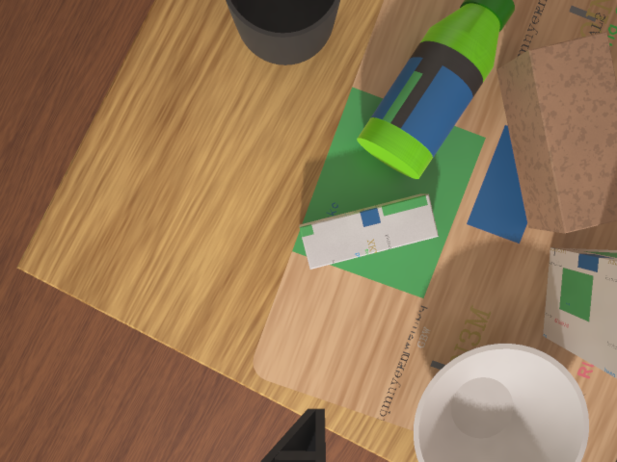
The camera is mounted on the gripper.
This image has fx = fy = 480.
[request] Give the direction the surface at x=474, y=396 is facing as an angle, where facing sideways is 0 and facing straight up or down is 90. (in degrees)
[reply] 90
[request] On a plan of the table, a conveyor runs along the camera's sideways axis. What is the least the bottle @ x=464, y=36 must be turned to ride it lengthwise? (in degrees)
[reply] 57
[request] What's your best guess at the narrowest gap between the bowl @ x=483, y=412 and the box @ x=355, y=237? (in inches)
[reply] 2.9
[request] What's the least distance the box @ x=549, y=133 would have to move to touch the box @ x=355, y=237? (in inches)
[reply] 2.7
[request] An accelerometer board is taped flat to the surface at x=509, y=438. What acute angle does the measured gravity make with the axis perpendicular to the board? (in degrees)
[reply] 45
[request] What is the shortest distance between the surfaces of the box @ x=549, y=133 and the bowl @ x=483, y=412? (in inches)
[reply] 2.9
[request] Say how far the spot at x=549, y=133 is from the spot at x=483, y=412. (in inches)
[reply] 7.8
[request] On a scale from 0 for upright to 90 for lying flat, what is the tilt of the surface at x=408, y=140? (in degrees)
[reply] 87
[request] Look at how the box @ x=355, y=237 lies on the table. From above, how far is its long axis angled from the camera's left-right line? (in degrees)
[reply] 14
